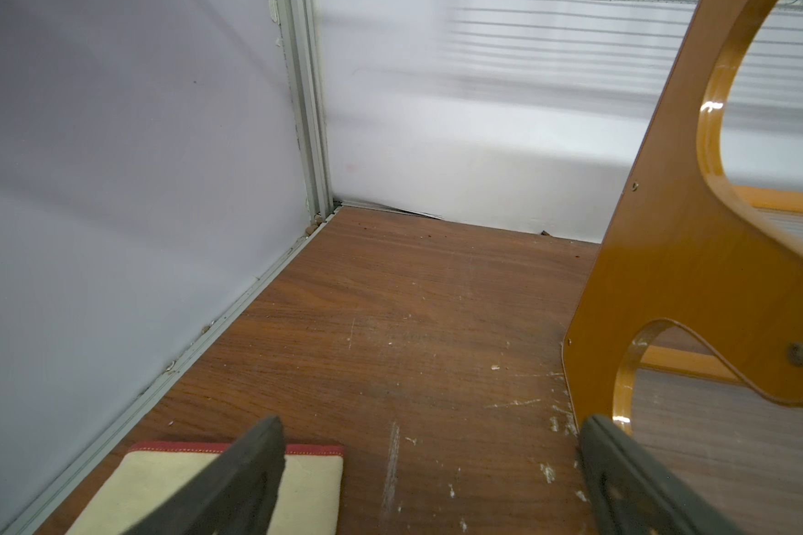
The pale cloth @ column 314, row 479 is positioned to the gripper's left.
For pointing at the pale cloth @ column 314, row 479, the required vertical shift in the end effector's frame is down.
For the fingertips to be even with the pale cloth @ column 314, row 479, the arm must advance 47 mm.
